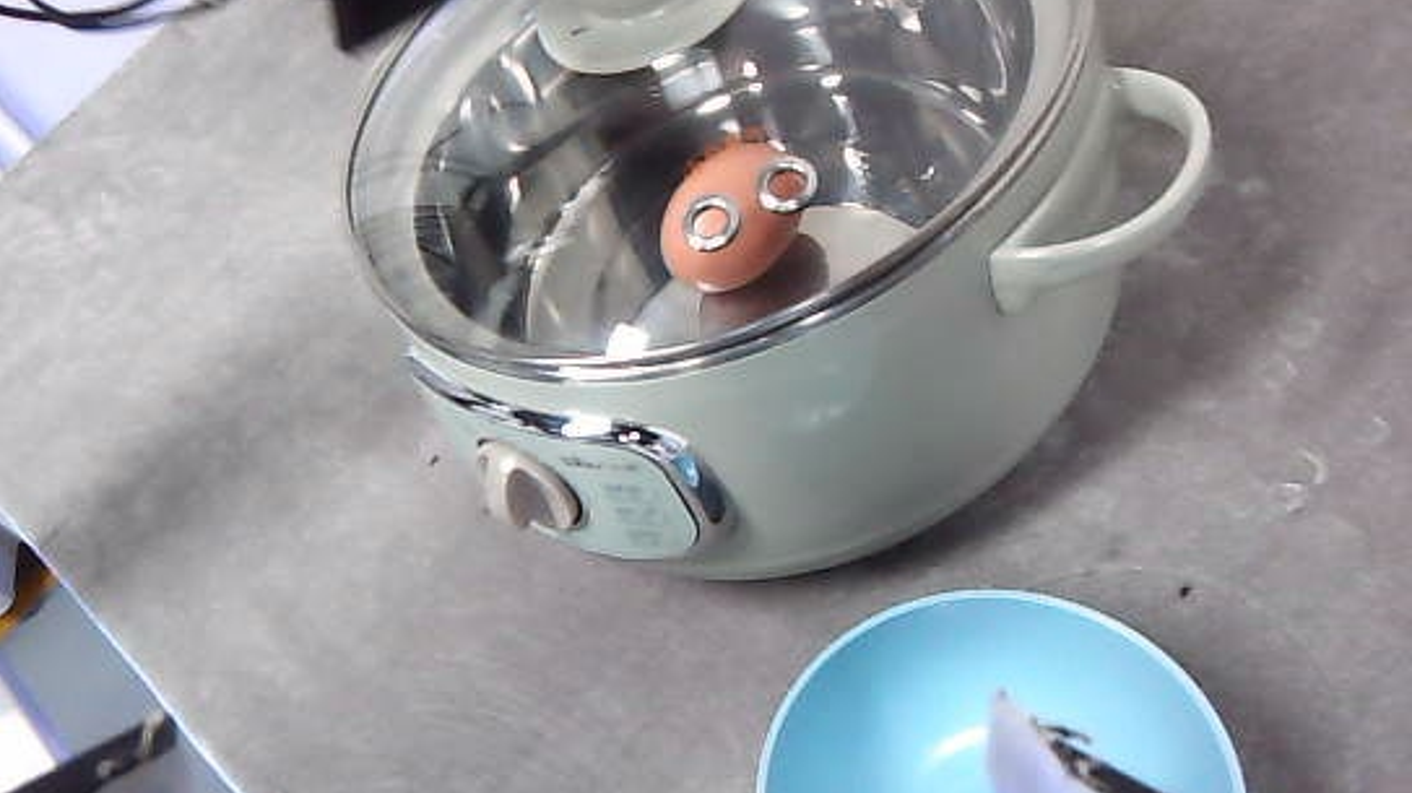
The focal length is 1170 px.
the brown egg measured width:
0.037 m
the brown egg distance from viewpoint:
0.332 m
